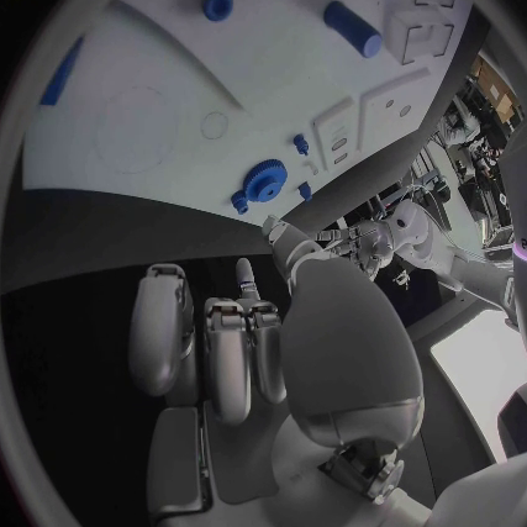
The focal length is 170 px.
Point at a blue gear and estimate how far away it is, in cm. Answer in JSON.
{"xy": [264, 183], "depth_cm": 19.3}
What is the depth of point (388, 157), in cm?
31.4
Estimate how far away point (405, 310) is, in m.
2.55
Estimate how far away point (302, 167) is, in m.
0.22
